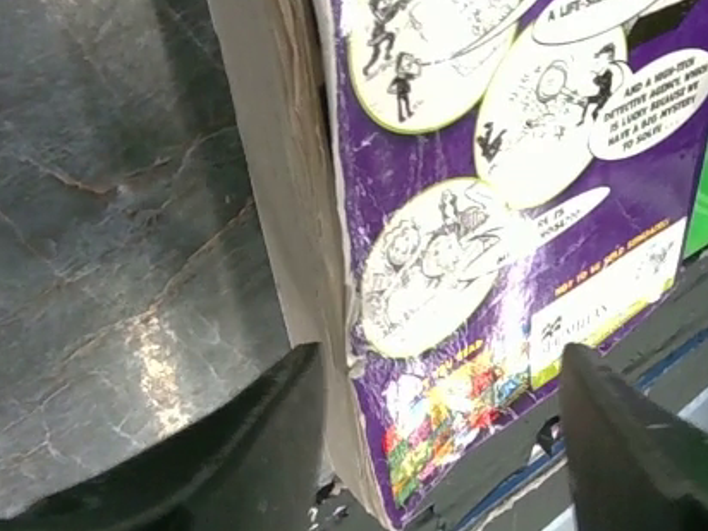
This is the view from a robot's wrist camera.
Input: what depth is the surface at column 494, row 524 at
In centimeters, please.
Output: 30.1 centimeters
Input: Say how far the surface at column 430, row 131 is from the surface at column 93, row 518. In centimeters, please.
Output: 9.1 centimeters
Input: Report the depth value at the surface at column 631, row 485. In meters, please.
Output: 0.082 meters
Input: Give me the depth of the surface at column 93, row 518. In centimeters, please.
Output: 7.1 centimeters
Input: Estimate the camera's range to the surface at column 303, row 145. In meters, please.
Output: 0.127 meters
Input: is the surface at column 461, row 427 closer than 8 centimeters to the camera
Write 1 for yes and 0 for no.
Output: 0
